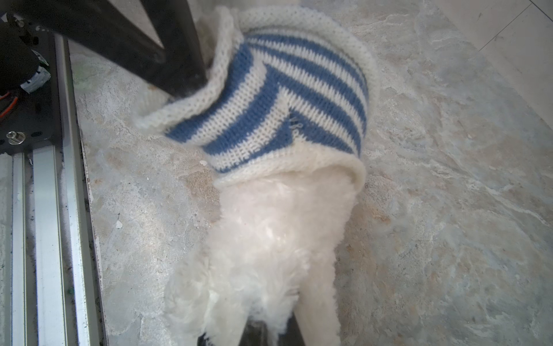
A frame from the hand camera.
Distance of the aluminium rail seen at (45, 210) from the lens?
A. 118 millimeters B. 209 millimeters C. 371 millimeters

B. 209 millimeters

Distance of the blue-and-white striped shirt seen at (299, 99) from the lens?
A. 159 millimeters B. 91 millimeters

B. 91 millimeters

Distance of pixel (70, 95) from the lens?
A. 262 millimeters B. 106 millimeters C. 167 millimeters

A. 262 millimeters

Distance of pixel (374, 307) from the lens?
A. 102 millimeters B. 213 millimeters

B. 213 millimeters

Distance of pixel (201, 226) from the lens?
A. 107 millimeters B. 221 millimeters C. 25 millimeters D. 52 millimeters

B. 221 millimeters

